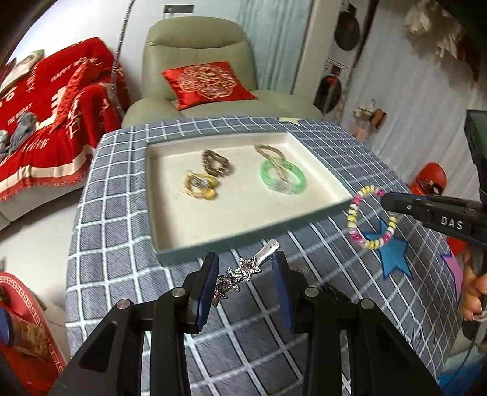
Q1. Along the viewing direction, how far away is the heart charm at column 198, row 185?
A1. 25.7 centimeters.

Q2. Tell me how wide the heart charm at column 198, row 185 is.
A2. 4.4 centimeters.

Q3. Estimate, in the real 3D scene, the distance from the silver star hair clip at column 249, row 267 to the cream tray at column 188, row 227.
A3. 11.8 centimeters.

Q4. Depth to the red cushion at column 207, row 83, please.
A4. 77.6 centimeters.

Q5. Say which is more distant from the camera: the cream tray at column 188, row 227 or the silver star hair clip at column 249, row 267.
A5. The cream tray.

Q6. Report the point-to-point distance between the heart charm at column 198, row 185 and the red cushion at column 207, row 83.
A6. 79.7 centimeters.

